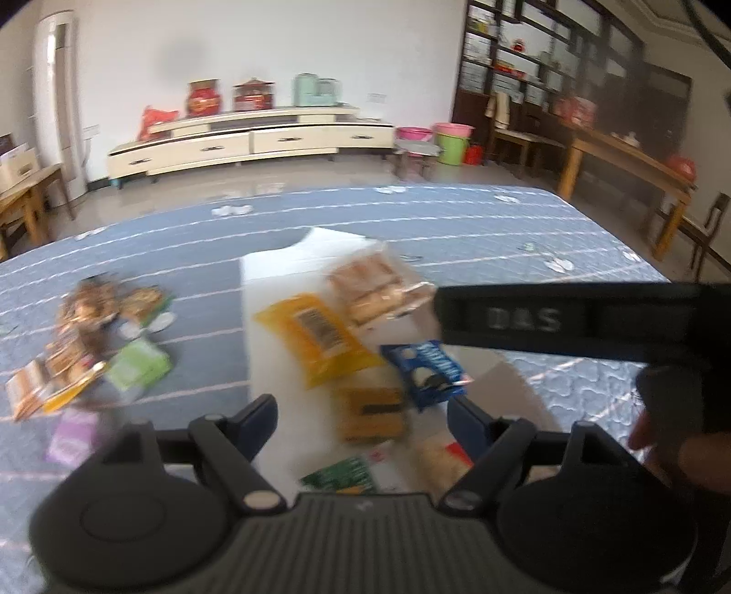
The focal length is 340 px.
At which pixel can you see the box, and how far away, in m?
(274, 273), 0.381 m

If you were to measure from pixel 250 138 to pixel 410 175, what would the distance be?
1227 mm

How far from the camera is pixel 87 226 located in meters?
1.576

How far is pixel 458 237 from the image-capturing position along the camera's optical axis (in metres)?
0.508

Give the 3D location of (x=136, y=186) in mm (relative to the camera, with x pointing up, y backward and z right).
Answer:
(1052, -2095, -1795)

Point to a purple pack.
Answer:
(72, 436)

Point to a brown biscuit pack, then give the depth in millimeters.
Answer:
(370, 413), 236 millimeters

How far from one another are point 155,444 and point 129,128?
3.017 m

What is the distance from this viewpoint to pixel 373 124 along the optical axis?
2.473 metres

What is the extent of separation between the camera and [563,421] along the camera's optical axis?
0.859 feet

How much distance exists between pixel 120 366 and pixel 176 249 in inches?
9.31

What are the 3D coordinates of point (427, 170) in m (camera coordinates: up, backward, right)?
(1.090, -2.291, 0.460)

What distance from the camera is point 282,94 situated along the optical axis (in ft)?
7.304

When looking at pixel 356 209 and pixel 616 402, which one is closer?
pixel 616 402

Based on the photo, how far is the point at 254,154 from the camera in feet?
7.434

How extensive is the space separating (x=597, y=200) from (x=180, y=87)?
3972mm

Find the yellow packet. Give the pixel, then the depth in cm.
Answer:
(315, 333), 25.4 cm

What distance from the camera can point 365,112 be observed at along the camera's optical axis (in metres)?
2.550

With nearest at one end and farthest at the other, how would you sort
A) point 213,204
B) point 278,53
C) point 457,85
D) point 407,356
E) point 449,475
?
point 449,475, point 407,356, point 213,204, point 278,53, point 457,85

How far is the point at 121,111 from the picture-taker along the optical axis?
179.3cm

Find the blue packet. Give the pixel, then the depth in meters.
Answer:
[427,372], 0.257 meters

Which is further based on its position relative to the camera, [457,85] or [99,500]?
[457,85]

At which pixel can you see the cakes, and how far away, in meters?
(368, 287), 0.310 meters
